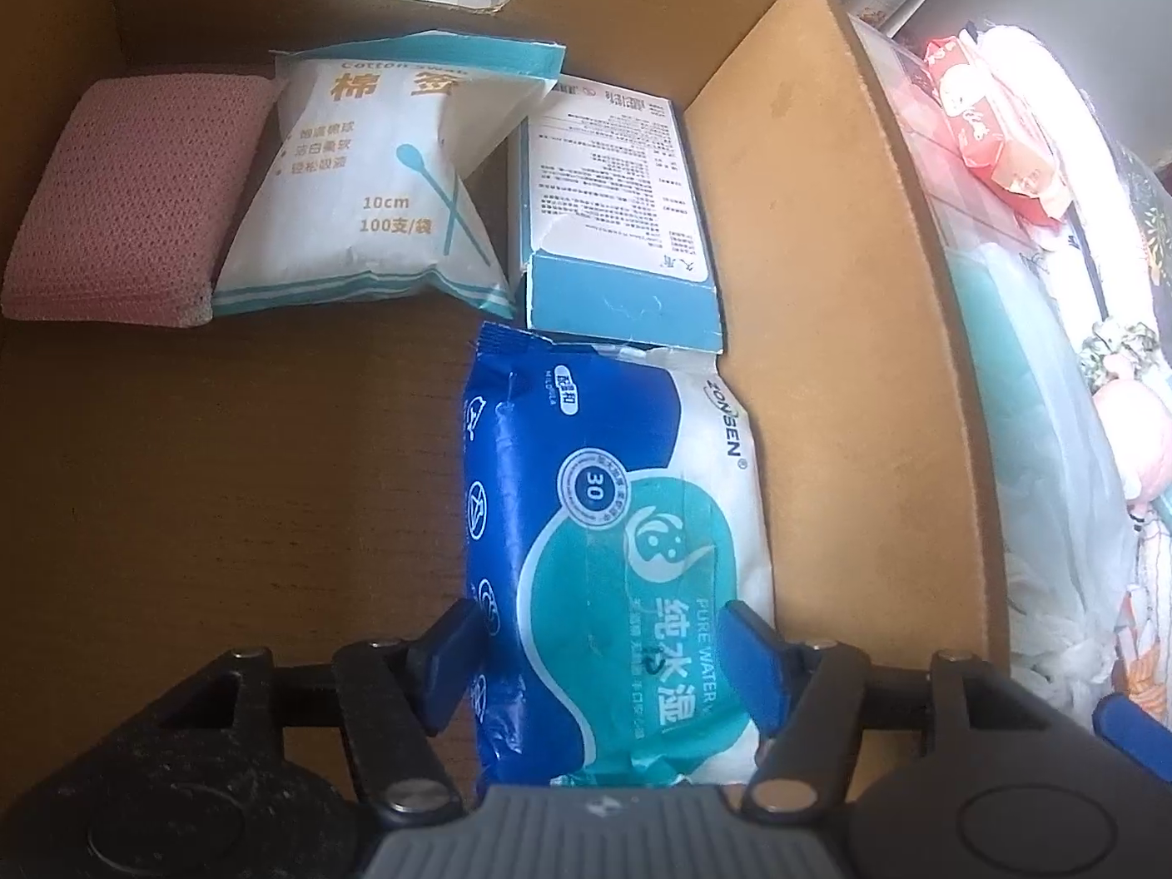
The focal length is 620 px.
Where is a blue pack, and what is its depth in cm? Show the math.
Position in the image: (612, 467)
Endpoints: (466, 556), (766, 550)
Size in the image = sqrt((766 - 466)^2 + (556 - 550)^2) = 300 px
True size: about 8.2 cm
Depth = focal length * true size / size in the image = 620 * 8.2 / 300 = 16.9 cm
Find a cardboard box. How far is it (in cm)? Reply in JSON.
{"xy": [149, 500], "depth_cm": 15.5}
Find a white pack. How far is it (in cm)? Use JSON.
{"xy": [362, 207], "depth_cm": 15.5}
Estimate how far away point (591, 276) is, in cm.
18.7
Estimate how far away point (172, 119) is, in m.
0.15
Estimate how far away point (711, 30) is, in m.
0.20
